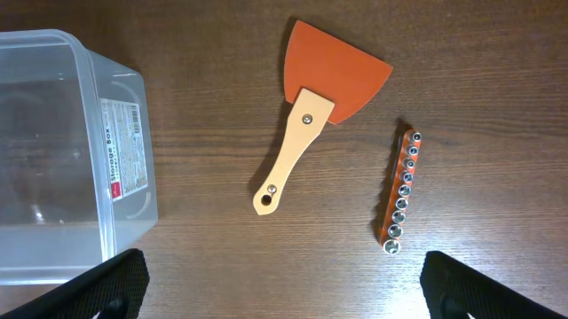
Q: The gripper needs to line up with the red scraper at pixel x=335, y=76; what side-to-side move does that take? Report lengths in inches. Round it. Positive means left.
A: -2
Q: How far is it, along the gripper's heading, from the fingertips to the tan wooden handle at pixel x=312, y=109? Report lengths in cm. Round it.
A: 19
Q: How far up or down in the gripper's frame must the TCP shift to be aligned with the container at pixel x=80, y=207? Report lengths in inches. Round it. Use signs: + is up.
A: -4
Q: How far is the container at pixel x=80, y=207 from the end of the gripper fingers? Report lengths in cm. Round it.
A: 32
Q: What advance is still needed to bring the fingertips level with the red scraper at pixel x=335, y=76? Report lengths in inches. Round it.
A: 8
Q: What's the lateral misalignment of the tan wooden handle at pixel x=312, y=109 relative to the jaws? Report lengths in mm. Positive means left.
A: -28
